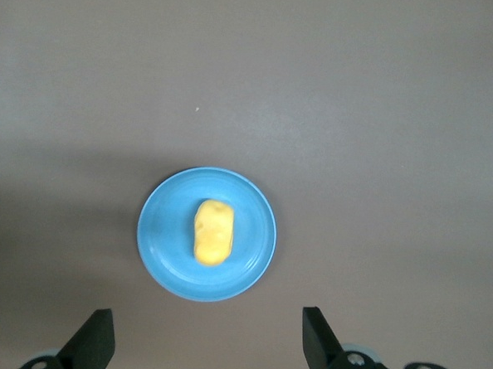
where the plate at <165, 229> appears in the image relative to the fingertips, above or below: above
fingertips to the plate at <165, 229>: 12 inches
